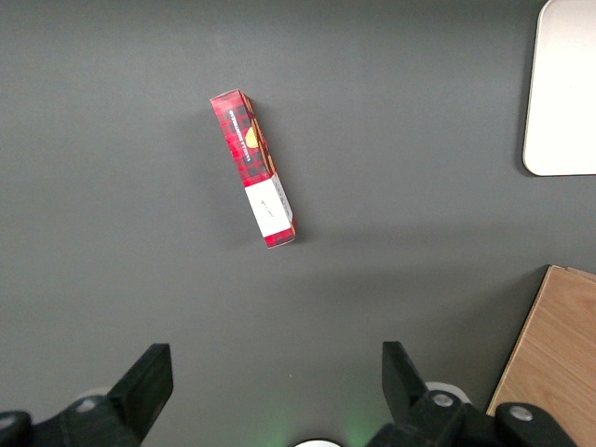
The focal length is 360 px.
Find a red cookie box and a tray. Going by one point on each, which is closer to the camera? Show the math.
Red cookie box: at (253, 168), depth ≈ 49.6 cm
Tray: at (562, 88), depth ≈ 56.0 cm
Compare the depths: 49.6 < 56.0
Answer: red cookie box
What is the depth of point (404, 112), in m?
0.567
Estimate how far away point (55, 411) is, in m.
0.675
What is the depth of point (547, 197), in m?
0.599
